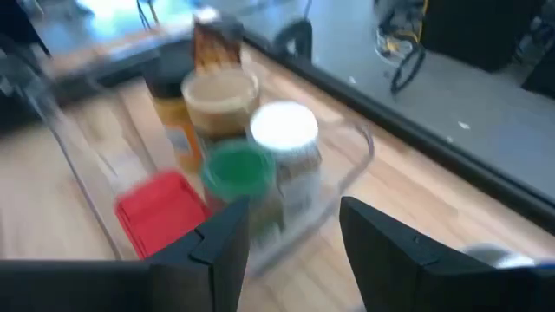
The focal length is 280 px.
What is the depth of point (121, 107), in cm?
38.8
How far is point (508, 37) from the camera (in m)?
1.70
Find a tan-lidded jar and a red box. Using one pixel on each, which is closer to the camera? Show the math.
Tan-lidded jar: at (217, 94), depth ≈ 20.7 cm
Red box: at (160, 211), depth ≈ 17.5 cm
Depths: 17.5 < 20.7
Closer to the camera: red box
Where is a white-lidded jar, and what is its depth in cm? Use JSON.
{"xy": [284, 127], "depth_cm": 18.5}
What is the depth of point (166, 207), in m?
0.18
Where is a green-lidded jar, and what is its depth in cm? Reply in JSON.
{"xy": [238, 166], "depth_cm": 16.5}
